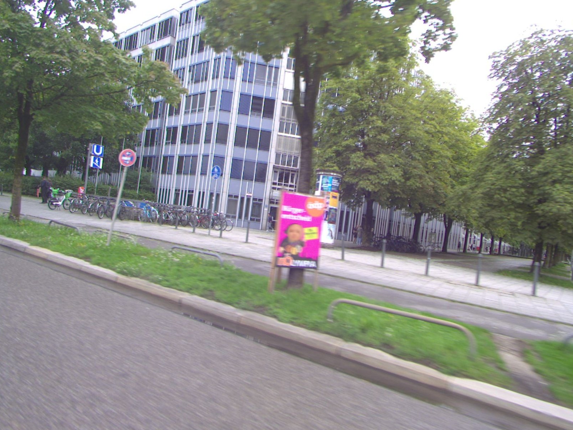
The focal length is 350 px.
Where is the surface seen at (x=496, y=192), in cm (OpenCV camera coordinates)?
(1103, -112, 1809)

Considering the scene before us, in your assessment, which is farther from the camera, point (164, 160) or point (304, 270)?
point (164, 160)

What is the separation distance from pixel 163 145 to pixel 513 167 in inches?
1382

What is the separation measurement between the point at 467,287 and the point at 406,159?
12.6 metres

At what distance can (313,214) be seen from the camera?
20.0 feet

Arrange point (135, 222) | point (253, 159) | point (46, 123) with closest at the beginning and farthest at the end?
1. point (46, 123)
2. point (135, 222)
3. point (253, 159)

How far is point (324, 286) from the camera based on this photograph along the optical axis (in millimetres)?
7643

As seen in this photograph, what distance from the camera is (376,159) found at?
2068 centimetres

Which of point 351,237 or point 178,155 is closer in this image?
point 351,237

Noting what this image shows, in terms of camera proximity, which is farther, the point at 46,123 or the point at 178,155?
the point at 178,155

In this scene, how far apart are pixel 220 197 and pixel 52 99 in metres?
23.0

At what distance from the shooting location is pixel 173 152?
39522mm

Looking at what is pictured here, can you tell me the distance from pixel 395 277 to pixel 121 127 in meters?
10.4

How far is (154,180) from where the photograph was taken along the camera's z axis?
1639 inches

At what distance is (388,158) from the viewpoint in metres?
19.9

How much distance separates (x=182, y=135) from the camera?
38.4 meters

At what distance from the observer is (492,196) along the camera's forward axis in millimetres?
18281

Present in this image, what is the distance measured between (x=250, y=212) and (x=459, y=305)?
95.2 ft

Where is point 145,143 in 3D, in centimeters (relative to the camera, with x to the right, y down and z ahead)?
(-1682, -820, 4352)

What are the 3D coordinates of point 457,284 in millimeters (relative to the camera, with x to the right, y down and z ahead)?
(4919, 1917, 9902)

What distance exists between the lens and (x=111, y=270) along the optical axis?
7.14 meters

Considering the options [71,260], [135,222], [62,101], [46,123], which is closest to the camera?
[71,260]

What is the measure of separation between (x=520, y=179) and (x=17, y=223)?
2057 cm
